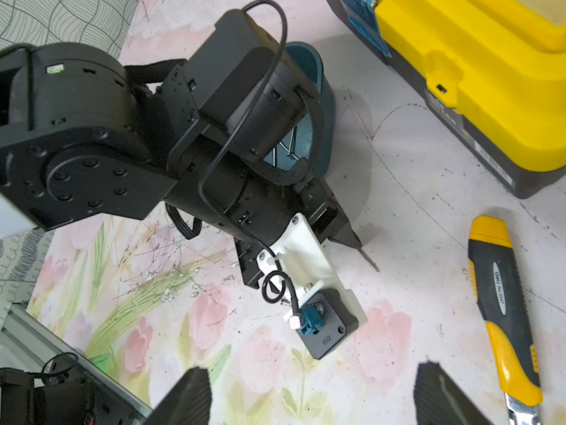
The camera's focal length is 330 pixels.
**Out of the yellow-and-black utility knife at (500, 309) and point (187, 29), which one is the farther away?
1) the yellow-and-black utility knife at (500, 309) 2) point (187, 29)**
2

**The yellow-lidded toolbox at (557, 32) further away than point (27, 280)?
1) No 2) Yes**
1

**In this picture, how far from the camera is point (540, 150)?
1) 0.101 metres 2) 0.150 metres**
2

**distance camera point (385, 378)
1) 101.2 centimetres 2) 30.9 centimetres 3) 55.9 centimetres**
2

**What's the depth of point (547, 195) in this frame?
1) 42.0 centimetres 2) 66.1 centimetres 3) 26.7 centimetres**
3

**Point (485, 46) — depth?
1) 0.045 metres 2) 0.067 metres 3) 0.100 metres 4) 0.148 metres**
4

